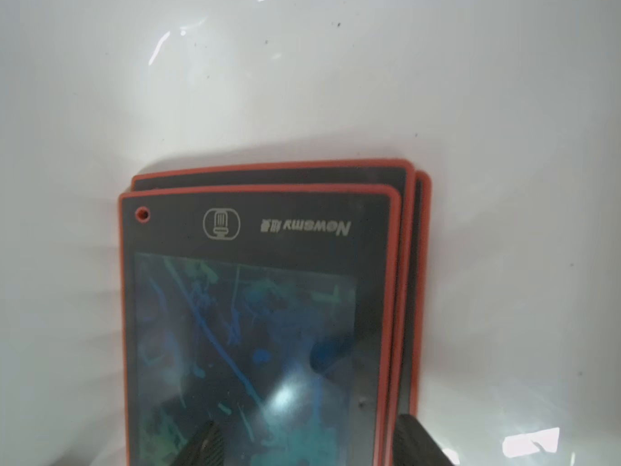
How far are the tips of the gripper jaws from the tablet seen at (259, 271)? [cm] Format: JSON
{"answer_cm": 5.1}
